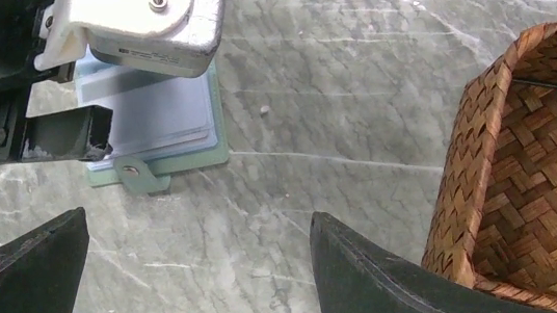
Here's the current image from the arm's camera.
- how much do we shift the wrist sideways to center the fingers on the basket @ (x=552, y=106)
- Approximately 7.4 inches to the right.
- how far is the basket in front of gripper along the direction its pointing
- 3.9 inches or so.
